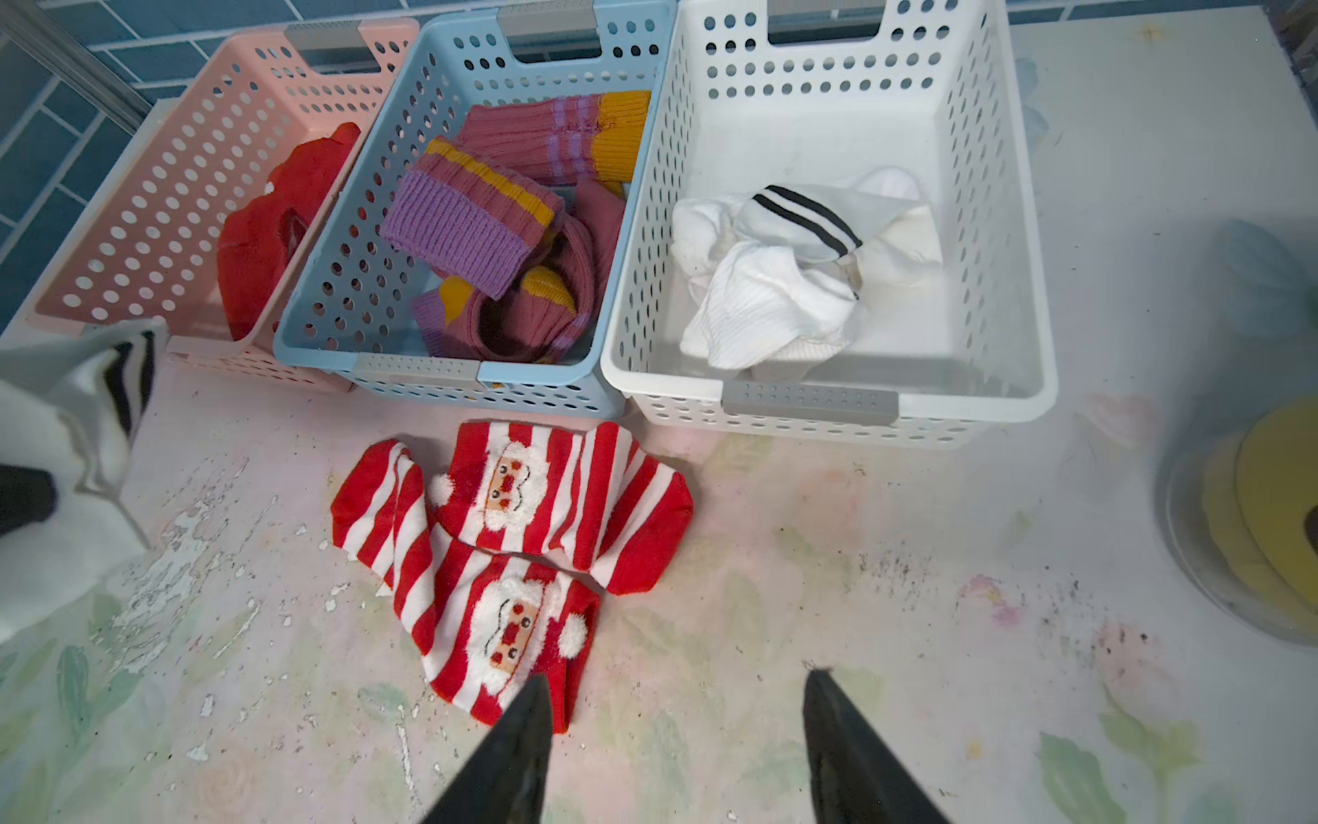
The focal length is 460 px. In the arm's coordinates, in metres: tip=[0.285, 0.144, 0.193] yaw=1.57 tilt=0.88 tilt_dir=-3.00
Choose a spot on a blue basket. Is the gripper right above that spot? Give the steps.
Blue basket: pixel (350, 330)
Spot straight below the gripper: (723, 660)
Offset right in the picture ≈ -0.252 m
Offset up in the picture ≈ 0.196 m
Picture right, in the arm's axes = (cos(yaw), sin(yaw)) = (cos(1.57), sin(1.57)) = (0.001, 1.000)
Picture up, in the arm's axes = (-sin(yaw), cos(yaw)) = (-1.000, 0.001)
Move = offset right · picture right + offset up · picture up = -0.252 · (0.001, 1.000) + 0.196 · (-1.000, 0.001) = (-0.196, -0.252) m
New position = tip + move = (0.285, 0.144) + (-0.196, -0.252) = (0.089, -0.108) m
Distance to move = √((-0.196)² + (-0.252)²) = 0.319 m
Lined up (within 0.02 m)? 0.319 ≥ 0.02, so no
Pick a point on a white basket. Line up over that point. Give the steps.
White basket: pixel (803, 112)
Spot straight below the gripper: (723, 660)
Offset right in the picture ≈ 0.084 m
Offset up in the picture ≈ 0.387 m
Picture right, in the arm's axes = (cos(yaw), sin(yaw)) = (cos(1.57), sin(1.57)) = (0.001, 1.000)
Picture up, in the arm's axes = (-sin(yaw), cos(yaw)) = (-1.000, 0.001)
Move = offset right · picture right + offset up · picture up = 0.084 · (0.001, 1.000) + 0.387 · (-1.000, 0.001) = (-0.387, 0.084) m
New position = tip + move = (0.285, 0.144) + (-0.387, 0.084) = (-0.102, 0.228) m
Distance to move = √((-0.387)² + 0.084²) = 0.396 m
Lined up to begin with (within 0.02 m)? 0.396 ≥ 0.02, so no
